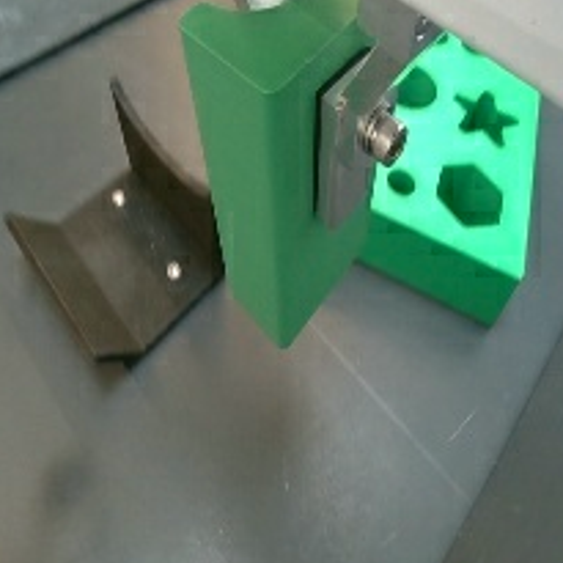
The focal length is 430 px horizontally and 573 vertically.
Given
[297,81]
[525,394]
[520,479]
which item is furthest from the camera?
[525,394]

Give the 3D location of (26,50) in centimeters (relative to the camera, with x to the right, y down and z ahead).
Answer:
(-26.0, -17.7, 43.1)

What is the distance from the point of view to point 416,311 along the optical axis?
0.33 m

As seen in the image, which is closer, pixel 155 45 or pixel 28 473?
pixel 28 473

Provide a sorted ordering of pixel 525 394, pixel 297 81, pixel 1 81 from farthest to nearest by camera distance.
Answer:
pixel 1 81, pixel 525 394, pixel 297 81

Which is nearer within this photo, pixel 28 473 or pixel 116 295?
pixel 28 473

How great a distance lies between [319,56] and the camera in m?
0.12

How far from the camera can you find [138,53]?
0.46 metres

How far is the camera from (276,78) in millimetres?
113

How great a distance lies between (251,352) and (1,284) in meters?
0.20

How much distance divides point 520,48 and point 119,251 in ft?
1.04

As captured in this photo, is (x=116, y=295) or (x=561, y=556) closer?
(x=561, y=556)

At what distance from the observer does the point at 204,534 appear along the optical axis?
260mm

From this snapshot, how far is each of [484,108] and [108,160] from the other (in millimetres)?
342

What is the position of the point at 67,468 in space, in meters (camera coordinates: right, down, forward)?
(-0.134, 0.088, 0.274)

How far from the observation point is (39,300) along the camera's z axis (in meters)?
0.32

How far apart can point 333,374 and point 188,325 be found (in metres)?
0.11

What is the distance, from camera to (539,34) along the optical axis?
0.197 feet

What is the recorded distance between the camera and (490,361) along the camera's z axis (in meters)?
0.31

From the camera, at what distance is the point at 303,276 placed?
17.1 cm

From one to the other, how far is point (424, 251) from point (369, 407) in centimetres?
9.3

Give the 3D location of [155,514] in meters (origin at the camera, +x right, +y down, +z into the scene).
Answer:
(-0.076, 0.106, 0.264)

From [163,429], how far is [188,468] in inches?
1.03
